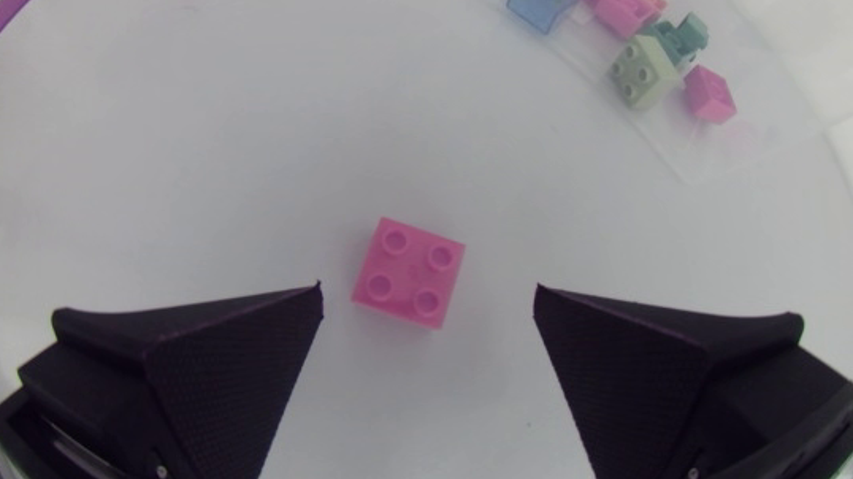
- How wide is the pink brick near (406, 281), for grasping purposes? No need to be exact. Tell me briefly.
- I'd estimate 0.03 m.
